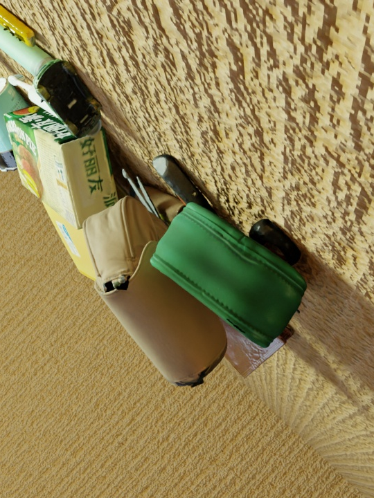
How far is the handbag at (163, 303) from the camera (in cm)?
68.1
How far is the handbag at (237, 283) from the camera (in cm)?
56.2
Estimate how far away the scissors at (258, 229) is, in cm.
61.6
